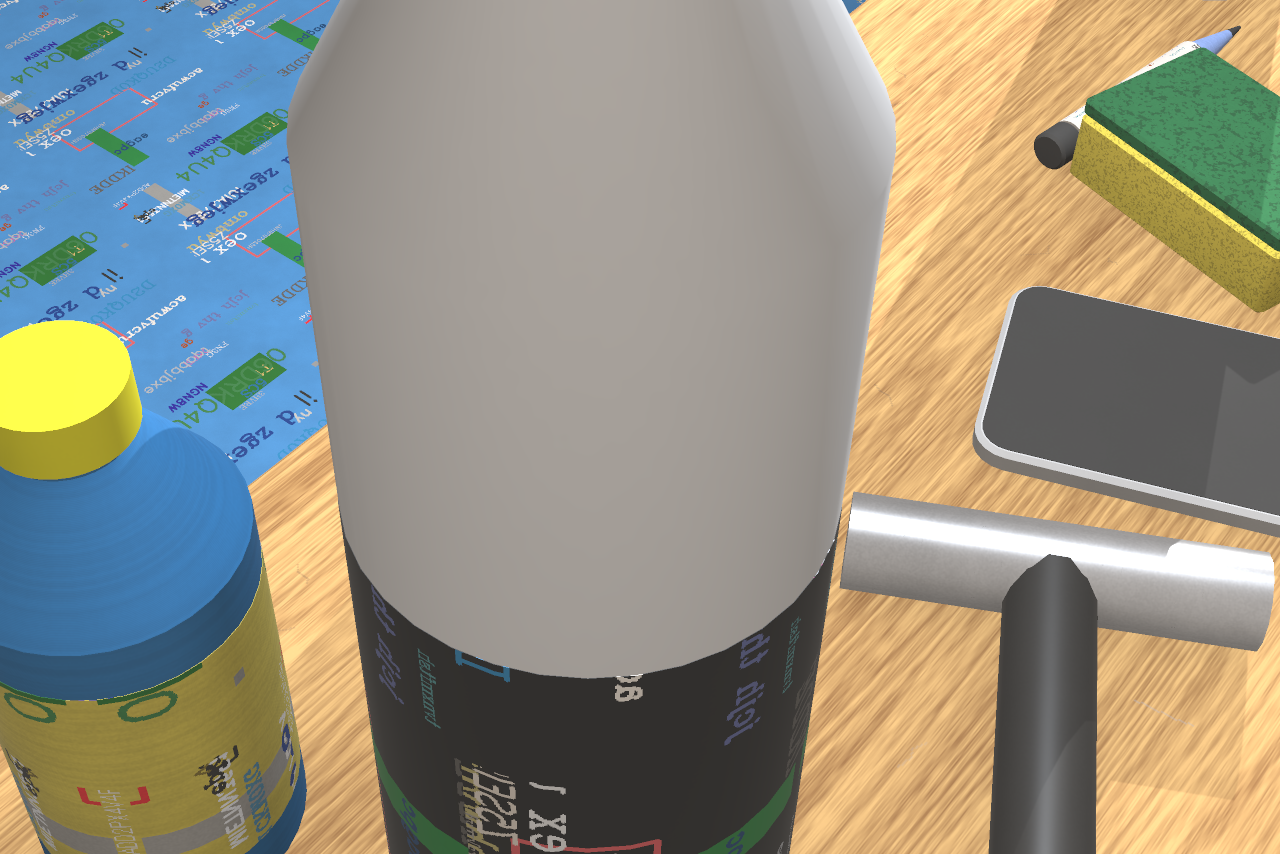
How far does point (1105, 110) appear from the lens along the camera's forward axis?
1.988ft

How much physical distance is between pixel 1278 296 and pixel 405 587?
38.2 centimetres

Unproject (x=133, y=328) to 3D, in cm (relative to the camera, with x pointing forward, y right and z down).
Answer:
(161.7, -44.3, -8.6)

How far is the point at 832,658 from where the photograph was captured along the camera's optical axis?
489mm

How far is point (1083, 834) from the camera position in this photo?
1.402ft

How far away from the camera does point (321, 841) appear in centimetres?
44.8

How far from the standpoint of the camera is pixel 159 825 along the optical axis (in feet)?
1.326

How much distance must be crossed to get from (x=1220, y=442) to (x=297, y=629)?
0.879ft

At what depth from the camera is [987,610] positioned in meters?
0.492

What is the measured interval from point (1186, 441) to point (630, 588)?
30.4 cm

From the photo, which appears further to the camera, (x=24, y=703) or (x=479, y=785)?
(x=24, y=703)

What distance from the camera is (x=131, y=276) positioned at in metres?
1.664

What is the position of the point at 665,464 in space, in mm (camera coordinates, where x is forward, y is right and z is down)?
(259, 4, 5)

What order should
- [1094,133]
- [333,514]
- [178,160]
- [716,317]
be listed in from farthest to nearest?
[178,160] → [1094,133] → [333,514] → [716,317]

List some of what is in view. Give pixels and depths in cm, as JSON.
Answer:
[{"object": "hammer", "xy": [1054, 631], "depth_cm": 46.5}]

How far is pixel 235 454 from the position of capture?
4.974 ft

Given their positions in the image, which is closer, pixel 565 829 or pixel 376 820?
pixel 565 829

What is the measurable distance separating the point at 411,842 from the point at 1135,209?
36.1cm
